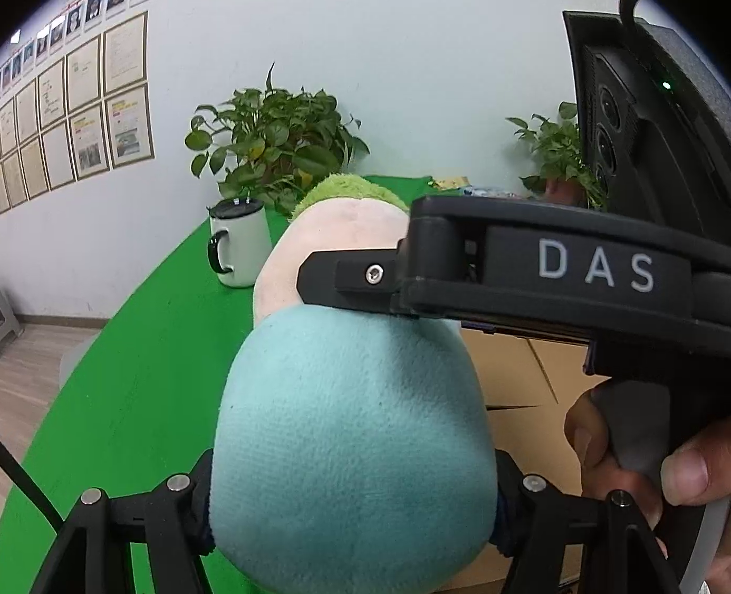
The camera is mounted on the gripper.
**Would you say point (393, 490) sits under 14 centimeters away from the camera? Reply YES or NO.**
YES.

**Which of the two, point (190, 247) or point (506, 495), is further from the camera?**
Point (190, 247).

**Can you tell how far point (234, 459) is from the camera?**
Around 6.5 centimeters.

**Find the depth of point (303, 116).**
Around 72.4 centimeters.

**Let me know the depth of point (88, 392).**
Around 25.3 centimeters.

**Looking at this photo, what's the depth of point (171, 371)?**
Around 29.5 centimeters.

